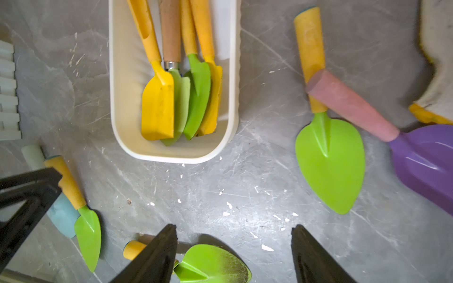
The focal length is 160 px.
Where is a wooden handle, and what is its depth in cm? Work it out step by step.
Position in the image: (170, 53)
Opposite edges: (161, 31), (180, 30)
Size in the image = √((180 − 161)² + (31 − 30)²) = 19 px
Actual size ≈ 2.3 cm
Depth = focal length × actual size ÷ size in the image = 160 × 2.3 ÷ 19 = 19.4 cm
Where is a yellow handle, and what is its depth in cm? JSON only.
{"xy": [68, 185], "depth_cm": 29.5}
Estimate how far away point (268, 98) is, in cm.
21.4
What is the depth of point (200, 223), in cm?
25.0
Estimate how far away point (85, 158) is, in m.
0.31
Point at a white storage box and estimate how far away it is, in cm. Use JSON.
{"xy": [131, 70], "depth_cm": 22.1}
